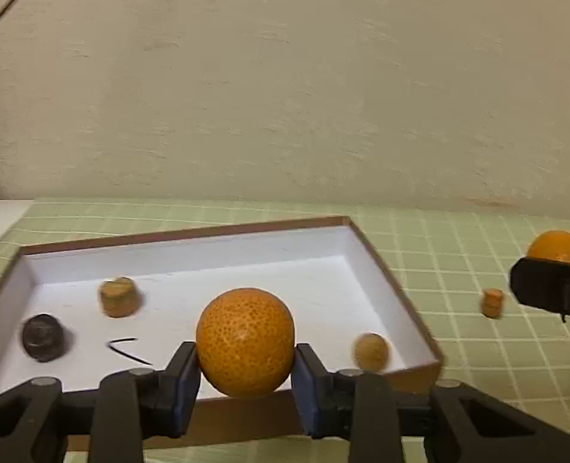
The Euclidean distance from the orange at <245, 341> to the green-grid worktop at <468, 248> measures 0.404 m.
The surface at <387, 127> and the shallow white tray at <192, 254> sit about 0.291 m from each other.
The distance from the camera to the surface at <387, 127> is 0.541 m.
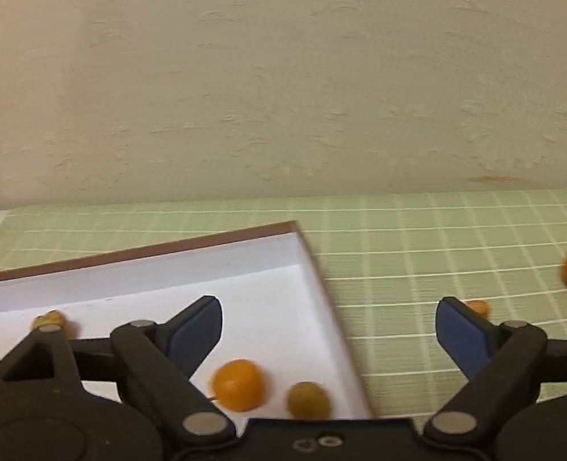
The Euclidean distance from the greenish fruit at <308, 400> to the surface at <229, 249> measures 0.160 m.
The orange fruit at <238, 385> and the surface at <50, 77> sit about 0.451 m from each other.
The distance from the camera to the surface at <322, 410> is 0.226 m.
